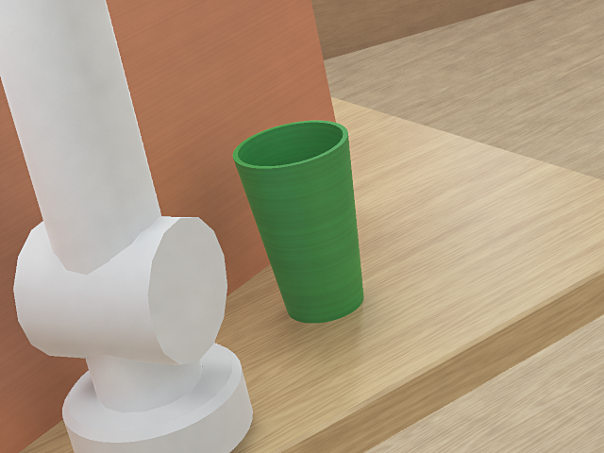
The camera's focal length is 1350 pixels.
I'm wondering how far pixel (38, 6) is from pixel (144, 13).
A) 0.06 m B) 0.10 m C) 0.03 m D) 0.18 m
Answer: D
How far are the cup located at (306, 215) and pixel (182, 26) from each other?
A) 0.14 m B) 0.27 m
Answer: A
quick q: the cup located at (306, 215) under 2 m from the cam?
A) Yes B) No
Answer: A
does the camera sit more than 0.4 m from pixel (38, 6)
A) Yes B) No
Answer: A
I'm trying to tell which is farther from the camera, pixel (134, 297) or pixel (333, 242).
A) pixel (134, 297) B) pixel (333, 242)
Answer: B
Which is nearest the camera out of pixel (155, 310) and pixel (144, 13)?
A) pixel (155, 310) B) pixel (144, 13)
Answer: A
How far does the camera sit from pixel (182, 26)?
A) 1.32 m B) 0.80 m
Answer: B
